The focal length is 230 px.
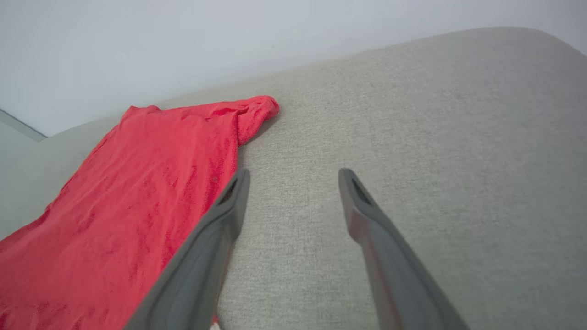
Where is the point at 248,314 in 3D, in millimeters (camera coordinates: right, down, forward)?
(-33, 116, 166)

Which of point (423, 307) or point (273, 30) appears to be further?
point (273, 30)

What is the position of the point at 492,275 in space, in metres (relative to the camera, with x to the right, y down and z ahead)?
(0.134, 0.076, 0.142)

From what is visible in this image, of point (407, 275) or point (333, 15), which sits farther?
point (333, 15)

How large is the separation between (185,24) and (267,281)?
1.747ft

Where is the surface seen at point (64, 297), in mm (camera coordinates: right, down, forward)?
(-232, 139, 212)

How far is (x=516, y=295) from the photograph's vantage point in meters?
0.133

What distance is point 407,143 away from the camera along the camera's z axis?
0.702 feet

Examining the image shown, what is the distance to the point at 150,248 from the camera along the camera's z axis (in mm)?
214

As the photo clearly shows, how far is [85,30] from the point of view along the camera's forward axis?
1.593ft

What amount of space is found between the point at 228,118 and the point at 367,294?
0.232m

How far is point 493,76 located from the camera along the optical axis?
0.241m

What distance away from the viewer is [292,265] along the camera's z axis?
0.177 meters

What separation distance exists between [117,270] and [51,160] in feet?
1.242

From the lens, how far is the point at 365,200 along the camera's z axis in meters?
0.087

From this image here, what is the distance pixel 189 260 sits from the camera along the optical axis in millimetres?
65

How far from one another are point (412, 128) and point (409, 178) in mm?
61

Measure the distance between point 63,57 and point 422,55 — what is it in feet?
2.658

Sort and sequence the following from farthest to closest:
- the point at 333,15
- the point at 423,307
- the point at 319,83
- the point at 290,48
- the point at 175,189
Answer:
the point at 290,48
the point at 333,15
the point at 319,83
the point at 175,189
the point at 423,307

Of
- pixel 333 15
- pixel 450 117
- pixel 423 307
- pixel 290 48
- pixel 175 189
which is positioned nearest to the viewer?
pixel 423 307

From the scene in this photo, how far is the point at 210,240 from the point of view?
2.84 inches

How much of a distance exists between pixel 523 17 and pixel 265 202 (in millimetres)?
630
